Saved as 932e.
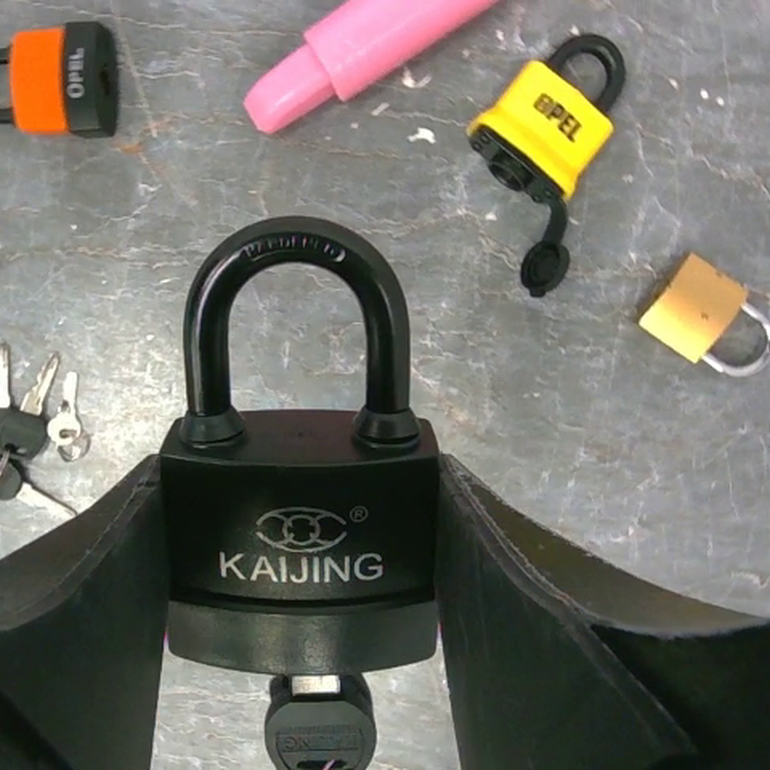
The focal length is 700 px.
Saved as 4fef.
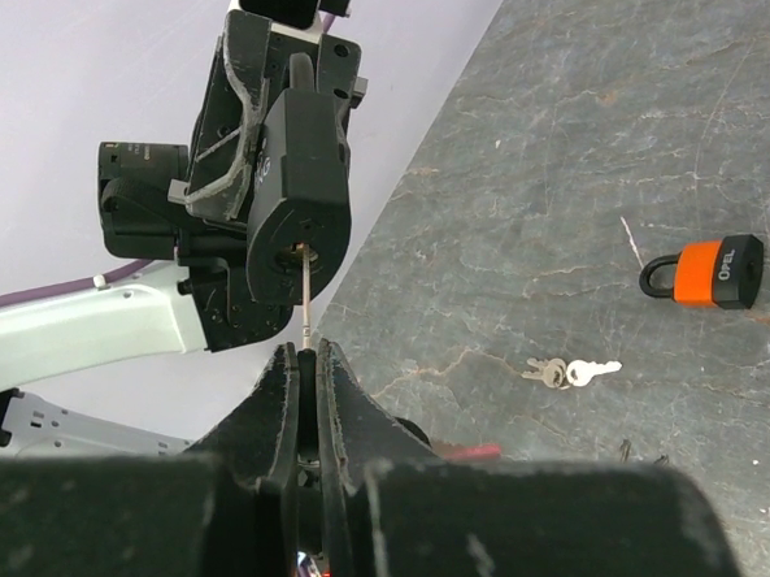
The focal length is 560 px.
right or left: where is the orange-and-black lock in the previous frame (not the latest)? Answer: left
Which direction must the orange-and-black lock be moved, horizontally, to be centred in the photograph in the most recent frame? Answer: left
